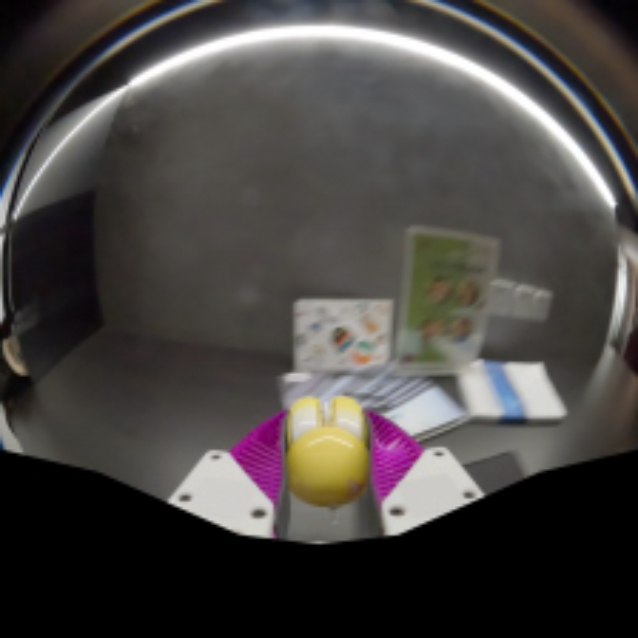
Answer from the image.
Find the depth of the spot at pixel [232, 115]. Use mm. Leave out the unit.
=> 400
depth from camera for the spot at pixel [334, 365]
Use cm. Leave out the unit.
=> 54.3
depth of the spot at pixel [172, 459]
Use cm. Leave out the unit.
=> 27.3
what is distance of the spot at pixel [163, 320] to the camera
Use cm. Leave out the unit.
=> 58.8
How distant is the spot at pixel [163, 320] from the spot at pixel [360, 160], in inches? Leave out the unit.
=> 24.8
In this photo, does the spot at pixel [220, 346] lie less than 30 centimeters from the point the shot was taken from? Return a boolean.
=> false
